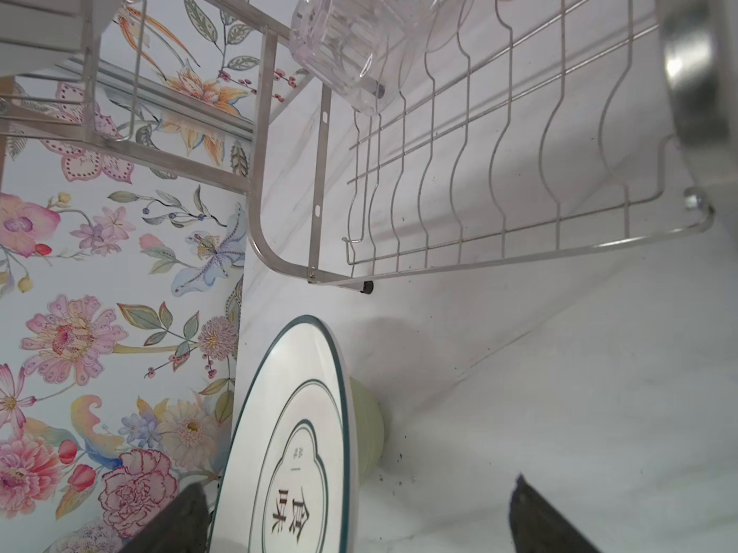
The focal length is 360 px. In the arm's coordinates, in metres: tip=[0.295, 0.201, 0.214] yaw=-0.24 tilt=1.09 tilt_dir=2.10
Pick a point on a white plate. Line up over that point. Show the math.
White plate: at (285, 521)
Where the gripper would land: (618, 436)
Offset right in the image ~ -0.111 m
Offset up in the image ~ -0.038 m
Image right, in the arm's axes = (cos(yaw), sin(yaw)) = (cos(-0.24), sin(-0.24)) = (0.971, -0.238)
Image up, in the arm's axes = (-sin(yaw), cos(yaw)) = (0.238, 0.971)
Move = offset right * image right + offset up * image up = -0.111 * (0.971, -0.238) + (-0.038) * (0.238, 0.971) = (-0.117, -0.010) m
Goal = tip + move = (0.295, 0.201) + (-0.117, -0.010) = (0.178, 0.191) m
Distance to move = sqrt((-0.117)**2 + (-0.010)**2) = 0.117 m
Lined up to begin with (within 0.02 m)? 0.117 >= 0.02, so no
